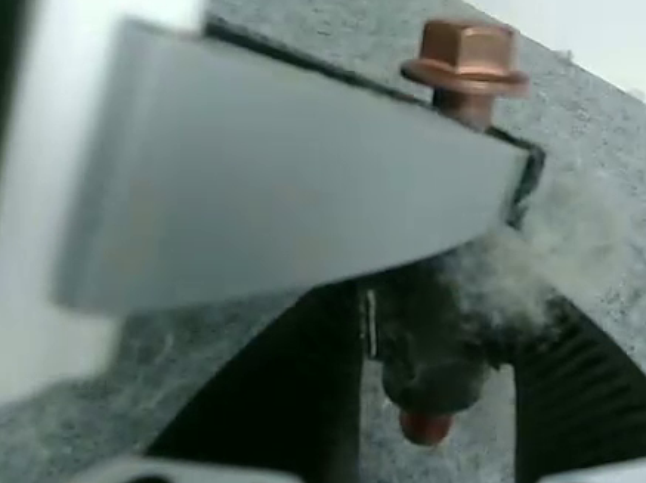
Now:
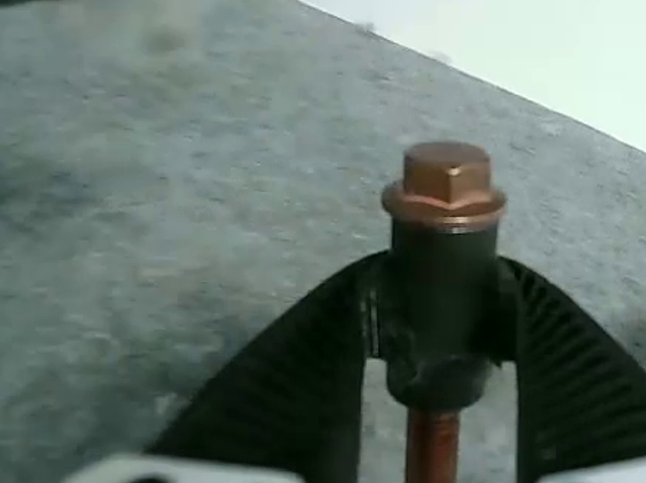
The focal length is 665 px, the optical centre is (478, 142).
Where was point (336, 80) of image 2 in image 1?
[534, 105]
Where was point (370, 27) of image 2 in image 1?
[569, 55]
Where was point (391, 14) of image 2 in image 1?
[591, 44]
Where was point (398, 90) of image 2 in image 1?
[593, 122]
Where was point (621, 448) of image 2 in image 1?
on the gripper
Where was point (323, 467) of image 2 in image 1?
on the gripper
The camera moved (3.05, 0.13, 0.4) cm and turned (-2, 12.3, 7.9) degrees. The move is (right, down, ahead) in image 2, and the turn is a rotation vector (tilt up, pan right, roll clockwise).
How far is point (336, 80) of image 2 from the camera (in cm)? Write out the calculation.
Match in image 1: (534, 105)
Lens distortion: small
Corrected for the turn = (534, 105) rotated by (2, -12.3, -7.9) degrees = (384, 84)
Disparity in x = 384 − 336 = 48 px
Pixels from centre = 384 − 478 = -94 px
Depth = (focal length × move right − pixels from centre × move ahead) ÷ disparity = (665 × 3.05 − (-94) × 0.4) ÷ 48 = (2028.25 − (-37.6)) ÷ 48 = 2065.85 ÷ 48 = 43.0 cm
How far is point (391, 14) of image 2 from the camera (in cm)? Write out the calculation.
Match in image 1: (591, 44)
Lens distortion: small
Corrected for the turn = (591, 44) rotated by (2, -12.3, -7.9) degrees = (432, 17)
Disparity in x = 432 − 391 = 41 px
Pixels from centre = 432 − 478 = -46 px
Depth = (focal length × move right − pixels from centre × move ahead) ÷ disparity = (665 × 3.05 − (-46) × 0.4) ÷ 41 = (2028.25 − (-18.4)) ÷ 41 = 2046.65 ÷ 41 = 49.9 cm
